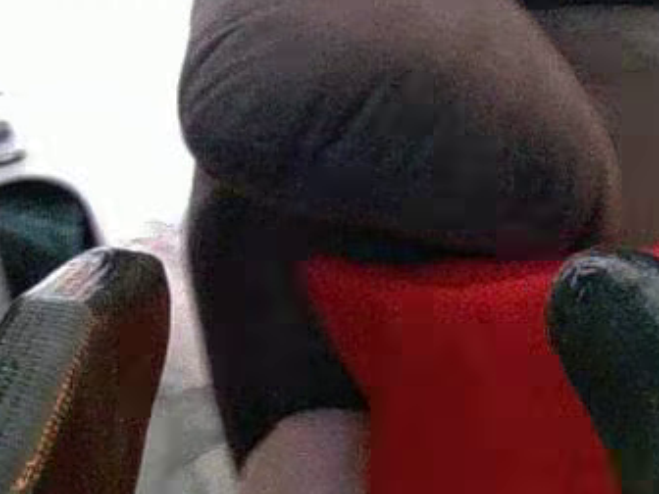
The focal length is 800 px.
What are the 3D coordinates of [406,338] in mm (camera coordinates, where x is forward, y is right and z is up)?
(405, 39, -46)

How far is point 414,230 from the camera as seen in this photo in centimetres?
42.1

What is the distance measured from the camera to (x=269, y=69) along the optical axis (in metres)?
0.396

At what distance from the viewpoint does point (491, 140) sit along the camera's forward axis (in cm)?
40.5

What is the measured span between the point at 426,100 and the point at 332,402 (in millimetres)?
208

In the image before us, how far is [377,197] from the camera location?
408mm

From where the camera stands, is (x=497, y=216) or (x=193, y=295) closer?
(x=497, y=216)

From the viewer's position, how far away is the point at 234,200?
1.428 ft

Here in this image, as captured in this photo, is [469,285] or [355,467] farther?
[355,467]

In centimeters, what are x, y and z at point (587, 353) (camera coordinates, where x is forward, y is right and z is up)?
(9.6, 3.1, -1.3)

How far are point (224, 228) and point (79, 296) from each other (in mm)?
375

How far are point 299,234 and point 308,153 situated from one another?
0.056 m

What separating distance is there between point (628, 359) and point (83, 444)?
56 millimetres

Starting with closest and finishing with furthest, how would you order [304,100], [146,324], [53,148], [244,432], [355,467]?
[146,324]
[304,100]
[355,467]
[244,432]
[53,148]

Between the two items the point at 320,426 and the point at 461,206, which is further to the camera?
the point at 320,426

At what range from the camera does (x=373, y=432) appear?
17.40 inches

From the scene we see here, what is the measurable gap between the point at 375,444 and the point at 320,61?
208 mm

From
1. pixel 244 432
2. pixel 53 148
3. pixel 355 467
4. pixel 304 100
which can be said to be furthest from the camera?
pixel 53 148

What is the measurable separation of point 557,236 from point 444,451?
13.1cm

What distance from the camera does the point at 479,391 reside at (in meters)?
0.391

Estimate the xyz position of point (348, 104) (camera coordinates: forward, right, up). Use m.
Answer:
(0.391, 0.009, 0.071)

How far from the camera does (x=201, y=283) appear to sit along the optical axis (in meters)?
0.494

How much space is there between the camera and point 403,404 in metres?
0.412
